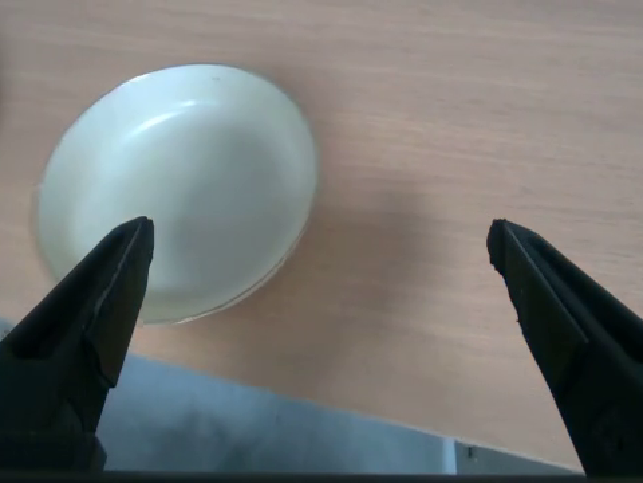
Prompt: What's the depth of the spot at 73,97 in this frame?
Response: 256 mm.

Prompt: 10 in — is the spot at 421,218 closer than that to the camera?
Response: Yep.

